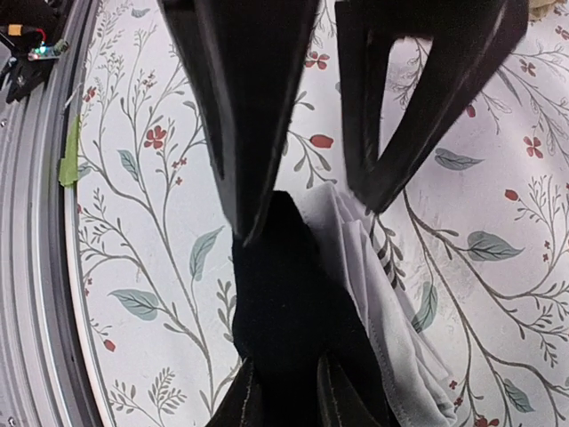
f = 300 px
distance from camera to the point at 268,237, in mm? 101 millimeters.
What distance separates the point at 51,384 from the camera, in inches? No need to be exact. 5 inches.
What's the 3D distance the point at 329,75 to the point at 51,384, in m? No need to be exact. 0.26 meters.
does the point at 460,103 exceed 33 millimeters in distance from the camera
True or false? True.
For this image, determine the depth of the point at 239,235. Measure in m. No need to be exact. 0.08 meters.
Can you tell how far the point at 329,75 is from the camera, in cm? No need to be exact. 15 centimeters.
